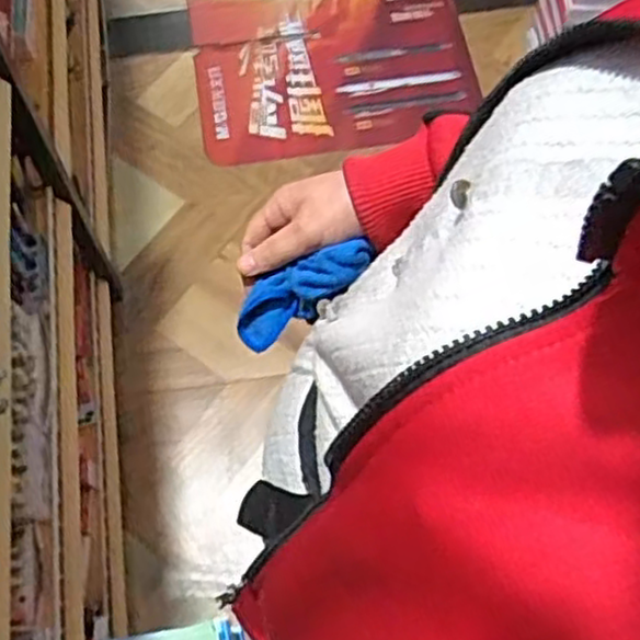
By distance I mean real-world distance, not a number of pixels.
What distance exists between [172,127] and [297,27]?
14.08 inches

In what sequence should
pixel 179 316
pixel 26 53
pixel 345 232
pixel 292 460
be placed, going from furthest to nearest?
pixel 179 316 > pixel 26 53 > pixel 345 232 > pixel 292 460

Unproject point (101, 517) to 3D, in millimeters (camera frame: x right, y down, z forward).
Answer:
(-327, 295, 1188)

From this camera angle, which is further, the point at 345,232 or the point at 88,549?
the point at 88,549

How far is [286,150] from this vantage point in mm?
1598

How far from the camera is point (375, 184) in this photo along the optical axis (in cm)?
51.6

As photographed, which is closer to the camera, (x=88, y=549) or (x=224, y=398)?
(x=88, y=549)

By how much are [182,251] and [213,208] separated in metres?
0.104

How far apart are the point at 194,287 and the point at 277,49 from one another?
22.23 inches

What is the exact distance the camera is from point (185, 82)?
164.6 cm

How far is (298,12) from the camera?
171.3 cm

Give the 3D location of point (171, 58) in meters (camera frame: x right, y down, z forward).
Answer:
(-0.314, -0.553, 1.654)

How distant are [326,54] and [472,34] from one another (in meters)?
0.316

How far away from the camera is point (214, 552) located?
130.6cm

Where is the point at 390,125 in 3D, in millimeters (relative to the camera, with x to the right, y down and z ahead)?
(145, -399, 1617)

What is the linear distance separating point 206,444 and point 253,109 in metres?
0.699

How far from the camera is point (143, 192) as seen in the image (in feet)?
5.092

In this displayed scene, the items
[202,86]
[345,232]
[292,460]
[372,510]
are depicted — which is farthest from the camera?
[202,86]

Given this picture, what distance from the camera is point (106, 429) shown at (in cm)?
128.4

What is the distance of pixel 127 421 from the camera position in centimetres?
136.6

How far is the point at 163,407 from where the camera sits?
1.389m

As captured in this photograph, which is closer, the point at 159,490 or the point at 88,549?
the point at 88,549

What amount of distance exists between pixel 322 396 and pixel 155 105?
4.455ft
